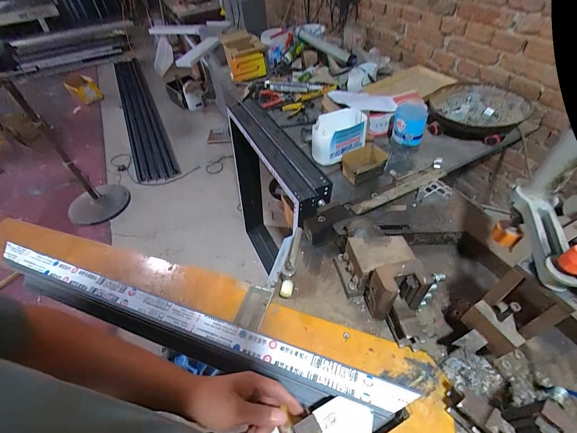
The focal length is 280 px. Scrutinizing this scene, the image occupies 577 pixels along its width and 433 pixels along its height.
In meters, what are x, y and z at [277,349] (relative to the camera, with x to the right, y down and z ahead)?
(-0.017, 0.213, 0.451)

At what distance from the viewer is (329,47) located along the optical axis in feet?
5.864

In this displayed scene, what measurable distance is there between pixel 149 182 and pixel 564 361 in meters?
2.608

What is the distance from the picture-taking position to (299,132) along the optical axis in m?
1.328

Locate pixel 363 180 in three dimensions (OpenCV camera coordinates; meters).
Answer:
(0.265, -0.126, 0.990)

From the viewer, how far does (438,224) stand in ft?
2.045

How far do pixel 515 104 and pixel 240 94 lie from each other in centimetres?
134.9

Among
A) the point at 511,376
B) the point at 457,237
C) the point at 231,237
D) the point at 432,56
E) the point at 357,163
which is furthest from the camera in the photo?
the point at 231,237

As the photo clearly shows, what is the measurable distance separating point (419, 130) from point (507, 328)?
77.9 cm

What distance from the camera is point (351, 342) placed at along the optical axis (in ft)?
1.681

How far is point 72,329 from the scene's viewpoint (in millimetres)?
355

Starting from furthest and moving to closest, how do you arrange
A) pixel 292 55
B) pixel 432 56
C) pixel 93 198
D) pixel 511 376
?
pixel 93 198 → pixel 292 55 → pixel 432 56 → pixel 511 376

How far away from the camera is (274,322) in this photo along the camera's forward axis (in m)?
0.555

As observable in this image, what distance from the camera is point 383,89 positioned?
4.655 feet

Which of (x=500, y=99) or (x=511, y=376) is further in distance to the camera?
(x=500, y=99)

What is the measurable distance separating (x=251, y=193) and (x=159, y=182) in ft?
3.571

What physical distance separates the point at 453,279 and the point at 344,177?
54.7 cm

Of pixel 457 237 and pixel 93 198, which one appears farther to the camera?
pixel 93 198

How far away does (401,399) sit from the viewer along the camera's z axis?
0.393m

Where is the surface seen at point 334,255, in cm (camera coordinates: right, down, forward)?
(10.5, 8.8, 63.4)

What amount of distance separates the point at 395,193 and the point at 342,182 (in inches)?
14.35

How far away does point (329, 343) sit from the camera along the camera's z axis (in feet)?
1.678
